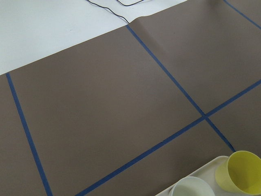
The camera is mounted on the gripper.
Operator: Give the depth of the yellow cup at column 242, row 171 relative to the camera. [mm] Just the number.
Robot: 392
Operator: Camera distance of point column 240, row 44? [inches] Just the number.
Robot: 24.1
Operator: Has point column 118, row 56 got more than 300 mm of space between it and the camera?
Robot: Yep
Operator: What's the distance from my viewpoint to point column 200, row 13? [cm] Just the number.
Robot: 68.4
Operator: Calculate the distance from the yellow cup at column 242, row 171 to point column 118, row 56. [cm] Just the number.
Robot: 43.4
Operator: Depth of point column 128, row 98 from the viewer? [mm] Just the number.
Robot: 510
